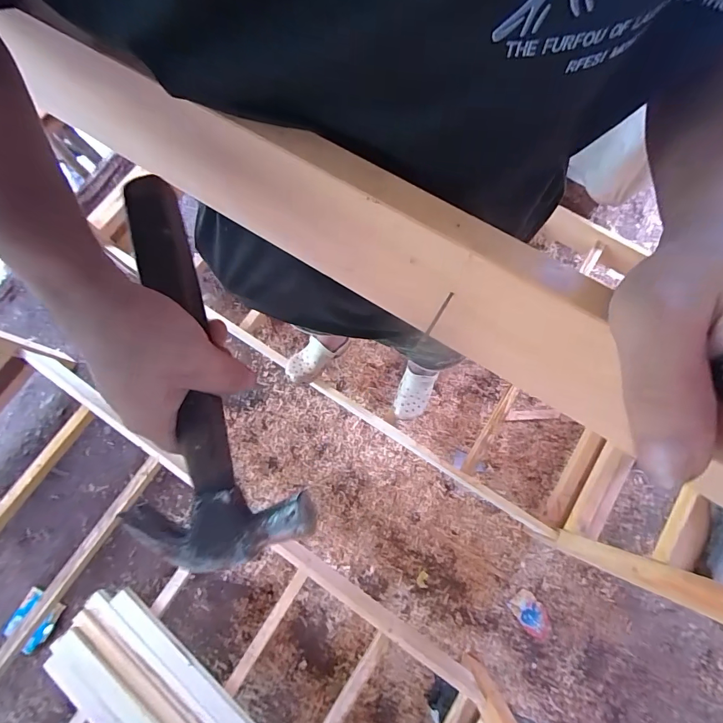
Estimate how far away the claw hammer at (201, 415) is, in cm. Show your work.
Edges: (124, 185), (285, 542)
Physical span across the view ≈ 28.0 cm
Apparent span = √((285 − 124)² + (542 − 185)²) = 392 px
Focal length ≈ 390 px
Distance = focal length × physical span / apparent span = 390 × 28.0 / 392 = 27.9 cm
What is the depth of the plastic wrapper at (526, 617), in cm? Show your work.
Edges: (515, 594), (547, 635)
Physical span across the view ≈ 18.6 cm
Apparent span = √((547 − 515)² + (635 − 594)²) = 52 px
Distance = focal length × physical span / apparent span = 390 × 18.6 / 52 = 139.5 cm
